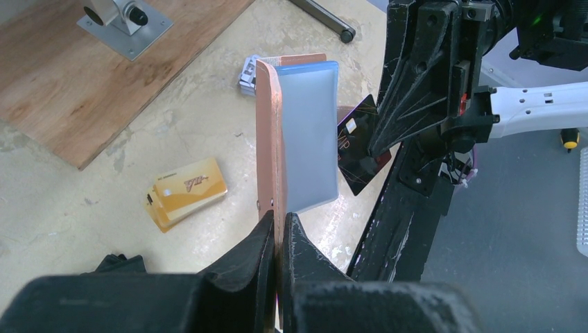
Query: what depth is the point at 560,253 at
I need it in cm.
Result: It's roughly 57.4 cm from the lens.
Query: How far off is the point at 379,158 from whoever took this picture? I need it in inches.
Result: It's roughly 10.7 in from the lens.
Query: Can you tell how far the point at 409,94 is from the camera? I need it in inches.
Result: Its depth is about 9.3 in.
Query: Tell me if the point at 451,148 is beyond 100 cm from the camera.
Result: no
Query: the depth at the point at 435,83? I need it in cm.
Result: 24.9 cm, roughly.
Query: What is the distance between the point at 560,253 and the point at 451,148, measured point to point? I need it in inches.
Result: They're about 13.8 in apart.
